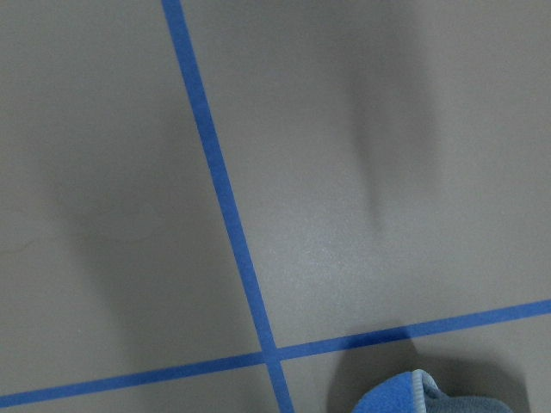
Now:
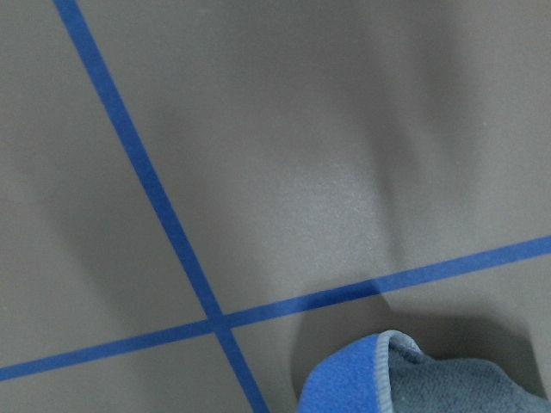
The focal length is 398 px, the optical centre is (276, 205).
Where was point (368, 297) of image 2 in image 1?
[399, 340]
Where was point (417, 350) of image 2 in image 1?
[436, 388]
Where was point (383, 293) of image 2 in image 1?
[412, 338]
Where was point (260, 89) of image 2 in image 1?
[336, 171]
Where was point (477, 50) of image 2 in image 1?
[500, 160]
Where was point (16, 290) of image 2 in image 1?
[96, 315]
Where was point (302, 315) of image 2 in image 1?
[343, 352]
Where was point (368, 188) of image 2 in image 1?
[409, 252]
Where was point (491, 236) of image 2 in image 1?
[500, 297]
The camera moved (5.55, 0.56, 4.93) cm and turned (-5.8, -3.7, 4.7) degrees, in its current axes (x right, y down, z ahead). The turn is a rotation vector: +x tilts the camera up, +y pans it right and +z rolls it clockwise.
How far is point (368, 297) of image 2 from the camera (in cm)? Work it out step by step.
Same point in image 1: (399, 340)
Lens distortion: small
Without the rotation = (399, 340) rotated by (5.8, 3.7, -4.7) degrees = (433, 288)
Disparity in x = 433 - 368 = 65 px
Pixels from centre = 433 - 276 = 157 px
Depth = (focal length * move right - pixels from centre * move ahead) / disparity = (398 * 5.55 - 157 * 4.93) / 65 = (2208.9 - 774.01) / 65 = 1434.89 / 65 = 22.1 cm
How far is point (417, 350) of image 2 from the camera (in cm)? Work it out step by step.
Same point in image 1: (436, 388)
Lens distortion: small
Without the rotation = (436, 388) rotated by (5.8, 3.7, -4.7) degrees = (473, 331)
Disparity in x = 473 - 417 = 56 px
Pixels from centre = 473 - 276 = 197 px
Depth = (focal length * move right - pixels from centre * move ahead) / disparity = (398 * 5.55 - 197 * 4.93) / 56 = (2208.9 - 971.21) / 56 = 1237.69 / 56 = 22.1 cm
